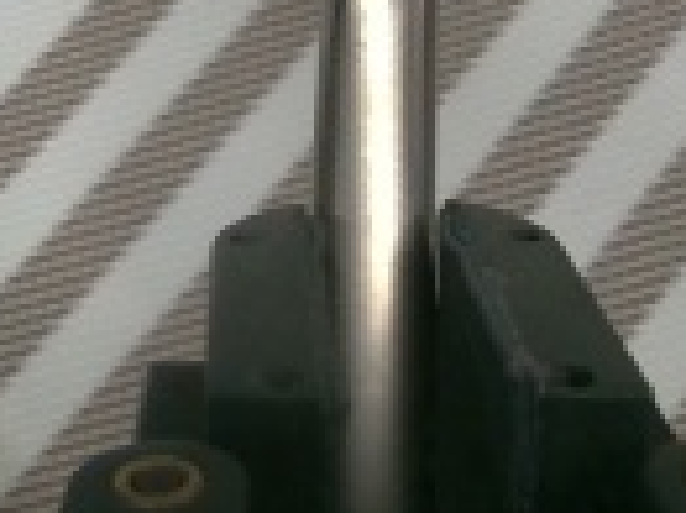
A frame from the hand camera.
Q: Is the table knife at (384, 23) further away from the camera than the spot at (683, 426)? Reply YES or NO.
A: NO
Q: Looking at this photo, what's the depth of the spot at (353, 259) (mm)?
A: 105
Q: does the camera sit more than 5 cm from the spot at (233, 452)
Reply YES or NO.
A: YES
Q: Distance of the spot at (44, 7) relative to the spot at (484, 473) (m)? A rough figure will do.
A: 0.13
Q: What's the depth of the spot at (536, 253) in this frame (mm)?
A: 98
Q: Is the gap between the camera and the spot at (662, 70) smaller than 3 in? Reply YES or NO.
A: NO
